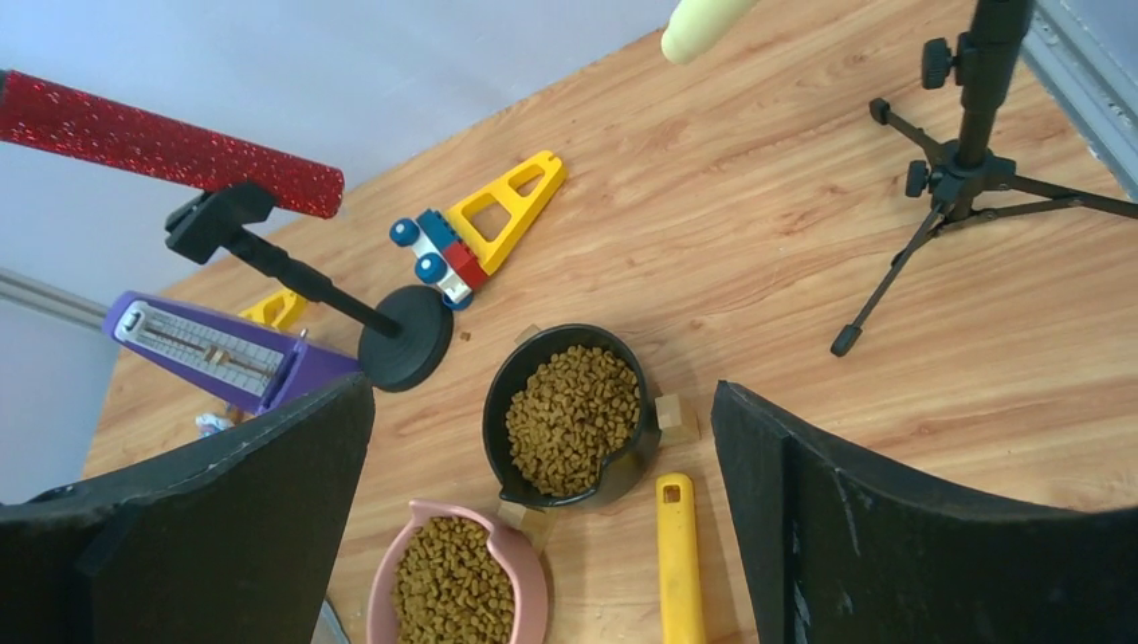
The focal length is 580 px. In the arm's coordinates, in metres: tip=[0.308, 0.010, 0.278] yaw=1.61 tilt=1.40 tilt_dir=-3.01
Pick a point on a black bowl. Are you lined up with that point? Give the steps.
Black bowl: pixel (626, 463)
Going straight down, the gripper lands at: (754, 528)
Offset right in the image ≈ -0.061 m
Offset up in the image ≈ 0.035 m
Image right, in the arm's axes = (cos(yaw), sin(yaw)) = (cos(1.61), sin(1.61)) = (-0.039, 0.999)
Image up, in the arm's axes = (-sin(yaw), cos(yaw)) = (-0.999, -0.039)
Move = offset right · image right + offset up · image up = -0.061 · (-0.039, 0.999) + 0.035 · (-0.999, -0.039) = (-0.033, -0.062) m
Goal = tip + move = (0.308, 0.010) + (-0.033, -0.062) = (0.275, -0.052) m
Distance to move = √((-0.033)² + (-0.062)²) = 0.070 m
Lined up (within 0.02 m)? 0.070 ≥ 0.02, so no
